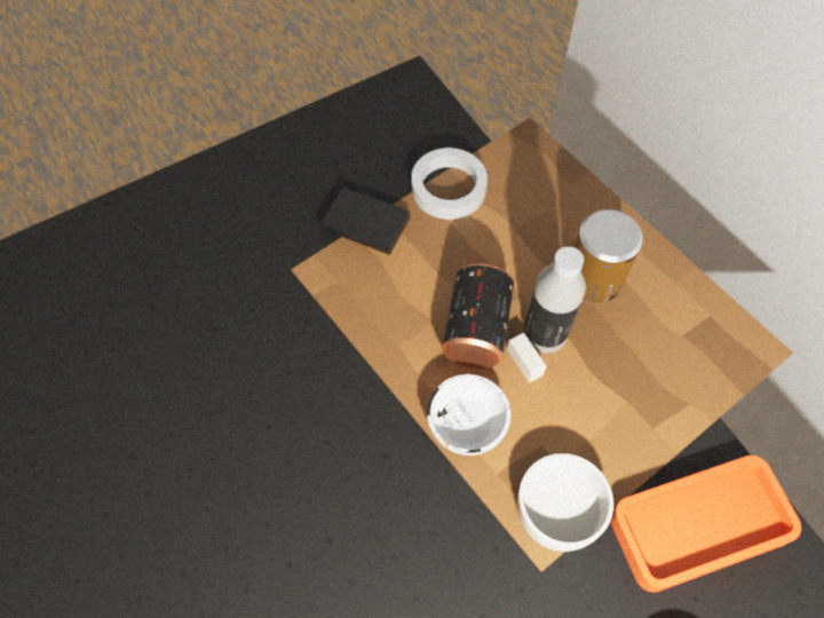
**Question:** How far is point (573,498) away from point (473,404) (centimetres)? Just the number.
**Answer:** 16

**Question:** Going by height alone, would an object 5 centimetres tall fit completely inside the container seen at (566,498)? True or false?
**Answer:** false

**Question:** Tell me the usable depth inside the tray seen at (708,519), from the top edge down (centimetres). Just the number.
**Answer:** 2

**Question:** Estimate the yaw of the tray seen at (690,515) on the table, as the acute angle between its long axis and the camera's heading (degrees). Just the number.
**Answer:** 72

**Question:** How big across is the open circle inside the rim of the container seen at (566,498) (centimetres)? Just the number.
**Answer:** 9

